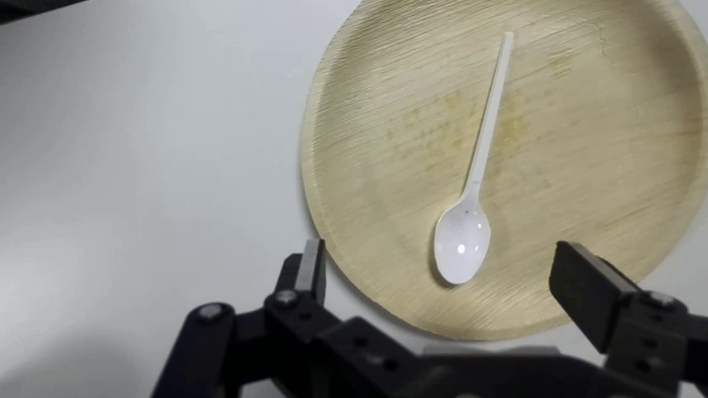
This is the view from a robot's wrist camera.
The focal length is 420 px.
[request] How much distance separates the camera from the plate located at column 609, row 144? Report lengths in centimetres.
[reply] About 27.5 centimetres
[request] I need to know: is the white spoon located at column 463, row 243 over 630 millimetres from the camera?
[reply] No
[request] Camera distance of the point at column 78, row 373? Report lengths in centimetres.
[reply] About 34.2 centimetres
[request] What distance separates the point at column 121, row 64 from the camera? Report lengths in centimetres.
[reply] About 28.8 centimetres
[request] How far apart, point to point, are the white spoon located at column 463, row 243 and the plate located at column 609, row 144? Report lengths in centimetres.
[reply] About 11.5 centimetres
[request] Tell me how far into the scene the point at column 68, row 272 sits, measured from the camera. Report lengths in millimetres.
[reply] About 323 millimetres
